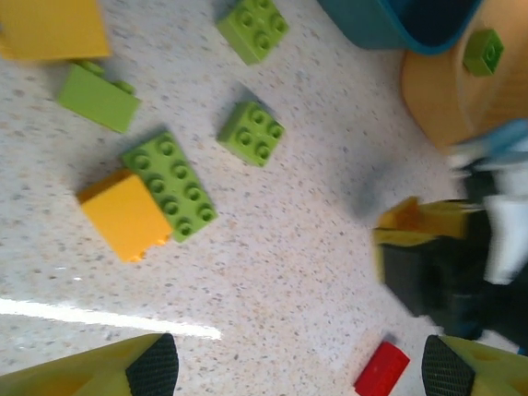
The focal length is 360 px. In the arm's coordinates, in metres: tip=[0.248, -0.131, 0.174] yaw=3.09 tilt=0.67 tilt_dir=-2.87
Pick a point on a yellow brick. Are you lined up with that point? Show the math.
Yellow brick: at (122, 208)
Spot straight below the gripper: (155, 231)
Error right in the image ≈ -0.015 m
Error up in the image ≈ 0.015 m
Image right, in the arm's axes = (cos(yaw), sin(yaw)) = (cos(3.09), sin(3.09)) = (-0.999, 0.052)
Image up, in the arm's axes = (-sin(yaw), cos(yaw)) = (-0.052, -0.999)
Move = error right * image right + error up * image up = -0.015 * (-0.999, 0.052) + 0.015 * (-0.052, -0.999) = (0.014, -0.016) m
Target = tip + move = (0.248, -0.131) + (0.014, -0.016) = (0.262, -0.147) m
Distance to move = sqrt(0.014^2 + (-0.016)^2) = 0.021 m
Lined up (within 0.02 m)? 0.021 >= 0.02, so no
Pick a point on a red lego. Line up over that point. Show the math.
Red lego: at (388, 364)
Spot straight below the gripper: (155, 231)
Error right in the image ≈ 0.221 m
Error up in the image ≈ -0.192 m
Image right, in the arm's axes = (cos(yaw), sin(yaw)) = (cos(3.09), sin(3.09)) = (-0.999, 0.052)
Image up, in the arm's axes = (-sin(yaw), cos(yaw)) = (-0.052, -0.999)
Move = error right * image right + error up * image up = 0.221 * (-0.999, 0.052) + (-0.192) * (-0.052, -0.999) = (-0.211, 0.203) m
Target = tip + move = (0.248, -0.131) + (-0.211, 0.203) = (0.037, 0.072) m
Distance to move = sqrt((-0.211)^2 + 0.203^2) = 0.293 m
Lined up to begin with (within 0.02 m)? 0.293 >= 0.02, so no
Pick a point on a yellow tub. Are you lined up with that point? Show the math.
Yellow tub: at (455, 105)
Spot straight below the gripper: (155, 231)
Error right in the image ≈ 0.226 m
Error up in the image ≈ 0.068 m
Image right, in the arm's axes = (cos(yaw), sin(yaw)) = (cos(3.09), sin(3.09)) = (-0.999, 0.052)
Image up, in the arm's axes = (-sin(yaw), cos(yaw)) = (-0.052, -0.999)
Move = error right * image right + error up * image up = 0.226 * (-0.999, 0.052) + 0.068 * (-0.052, -0.999) = (-0.229, -0.056) m
Target = tip + move = (0.248, -0.131) + (-0.229, -0.056) = (0.019, -0.187) m
Distance to move = sqrt((-0.229)^2 + (-0.056)^2) = 0.236 m
Lined up (within 0.02 m)? 0.236 >= 0.02, so no
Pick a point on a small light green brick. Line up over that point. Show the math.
Small light green brick: at (254, 27)
Spot straight below the gripper: (155, 231)
Error right in the image ≈ 0.072 m
Error up in the image ≈ 0.112 m
Image right, in the arm's axes = (cos(yaw), sin(yaw)) = (cos(3.09), sin(3.09)) = (-0.999, 0.052)
Image up, in the arm's axes = (-sin(yaw), cos(yaw)) = (-0.052, -0.999)
Move = error right * image right + error up * image up = 0.072 * (-0.999, 0.052) + 0.112 * (-0.052, -0.999) = (-0.078, -0.108) m
Target = tip + move = (0.248, -0.131) + (-0.078, -0.108) = (0.170, -0.239) m
Distance to move = sqrt((-0.078)^2 + (-0.108)^2) = 0.133 m
Lined up to begin with (within 0.02 m)? 0.133 >= 0.02, so no
